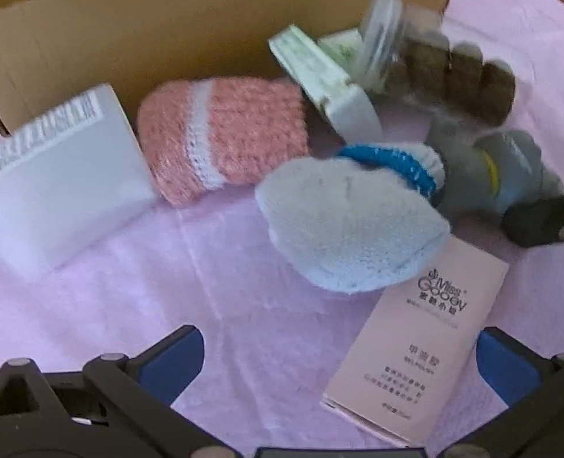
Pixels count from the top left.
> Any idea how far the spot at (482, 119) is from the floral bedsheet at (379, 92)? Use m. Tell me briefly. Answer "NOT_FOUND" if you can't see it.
NOT_FOUND
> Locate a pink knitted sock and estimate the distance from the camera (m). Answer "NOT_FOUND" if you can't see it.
(224, 135), 0.188 m
